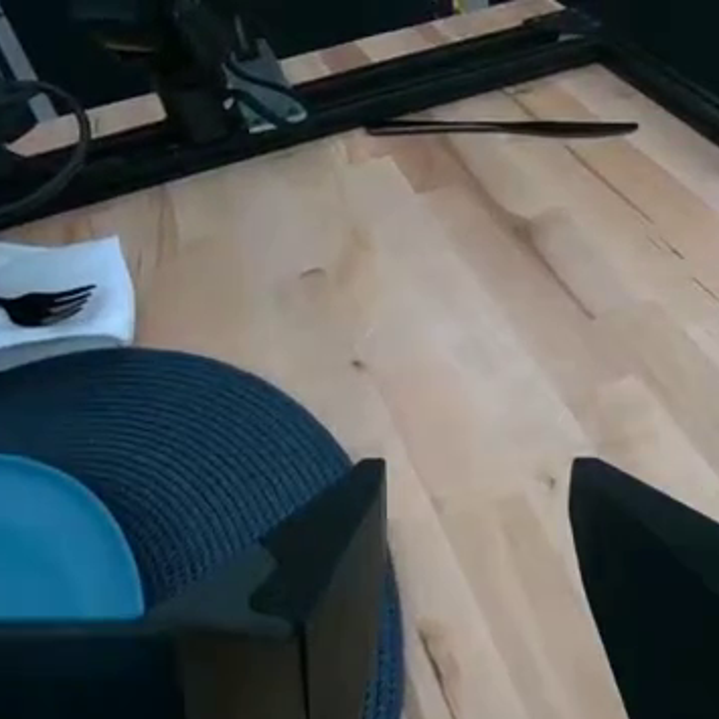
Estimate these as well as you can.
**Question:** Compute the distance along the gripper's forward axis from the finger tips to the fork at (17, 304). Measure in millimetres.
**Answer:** ~334 millimeters

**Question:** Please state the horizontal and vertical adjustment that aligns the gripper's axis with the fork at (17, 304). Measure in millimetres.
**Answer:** 282 millimeters to the left, 60 millimeters down

